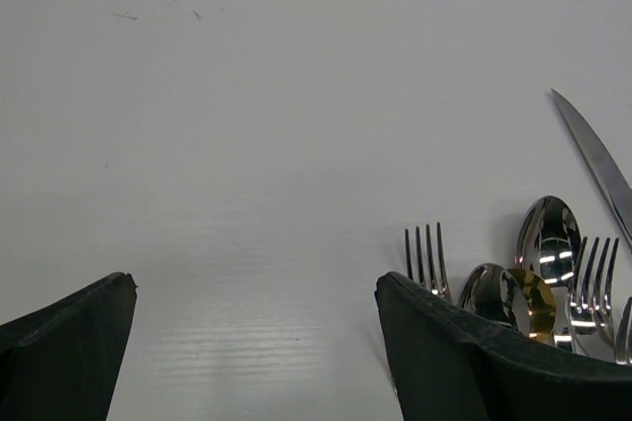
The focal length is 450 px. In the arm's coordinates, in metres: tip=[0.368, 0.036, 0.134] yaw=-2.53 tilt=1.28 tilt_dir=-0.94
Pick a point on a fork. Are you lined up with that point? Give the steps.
Fork: pixel (590, 299)
Going straight down, the gripper lands at: (272, 337)
Error right in the image: about 0.187 m
Error up in the image: about 0.019 m
Image right, in the arm's axes = (cos(yaw), sin(yaw)) = (cos(-2.53), sin(-2.53)) = (-0.819, -0.574)
Image up, in the arm's axes = (-sin(yaw), cos(yaw)) = (0.574, -0.819)
Move = error right * image right + error up * image up = 0.187 * (-0.819, -0.574) + 0.019 * (0.574, -0.819) = (-0.142, -0.123) m
Target = tip + move = (0.368, 0.036) + (-0.142, -0.123) = (0.226, -0.087) m
Distance to move = sqrt((-0.142)^2 + (-0.123)^2) = 0.188 m
Lined up (within 0.02 m)? 0.188 >= 0.02, so no
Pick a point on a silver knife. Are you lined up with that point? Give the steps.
Silver knife: pixel (615, 188)
Going straight down, the gripper lands at: (272, 337)
Error right in the image: about 0.221 m
Error up in the image: about 0.090 m
Image right, in the arm's axes = (cos(yaw), sin(yaw)) = (cos(-2.53), sin(-2.53)) = (-0.819, -0.574)
Image up, in the arm's axes = (-sin(yaw), cos(yaw)) = (0.574, -0.819)
Move = error right * image right + error up * image up = 0.221 * (-0.819, -0.574) + 0.090 * (0.574, -0.819) = (-0.129, -0.201) m
Target = tip + move = (0.368, 0.036) + (-0.129, -0.201) = (0.239, -0.165) m
Distance to move = sqrt((-0.129)^2 + (-0.201)^2) = 0.239 m
Lined up (within 0.02 m)? 0.239 >= 0.02, so no
